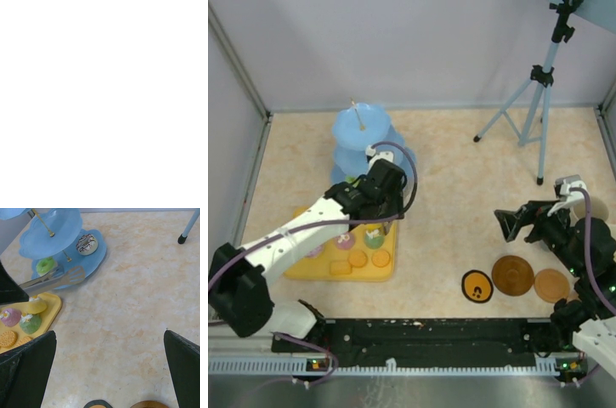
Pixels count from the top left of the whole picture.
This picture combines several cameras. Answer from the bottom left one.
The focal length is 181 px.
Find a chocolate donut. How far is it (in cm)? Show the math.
Position in the image: (86, 244)
Edge pixels: (79, 253), (94, 237)
Apparent size = √((94 - 79)² + (253 - 237)²) = 22 px
Real size ≈ 6.7 cm
Depth = focal length × real size / apparent size = 181 × 6.7 / 22 = 55.1 cm
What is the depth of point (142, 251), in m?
0.516
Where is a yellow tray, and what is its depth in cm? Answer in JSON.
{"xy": [54, 303], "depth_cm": 50.6}
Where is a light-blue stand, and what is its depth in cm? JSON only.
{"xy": [63, 229], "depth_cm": 49.0}
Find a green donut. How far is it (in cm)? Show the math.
Position in the image: (46, 264)
Edge pixels: (36, 271), (53, 259)
Apparent size = √((53 - 36)² + (271 - 259)²) = 21 px
Real size ≈ 6.5 cm
Depth = focal length × real size / apparent size = 181 × 6.5 / 21 = 56.0 cm
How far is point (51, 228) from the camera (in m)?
0.511
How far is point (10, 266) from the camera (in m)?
0.677
